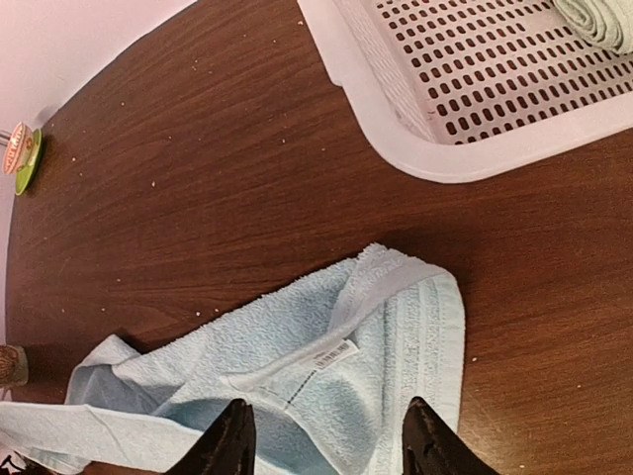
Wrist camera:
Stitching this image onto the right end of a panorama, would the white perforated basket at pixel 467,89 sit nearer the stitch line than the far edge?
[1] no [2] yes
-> 1
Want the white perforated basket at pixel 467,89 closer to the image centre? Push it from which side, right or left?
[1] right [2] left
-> 1
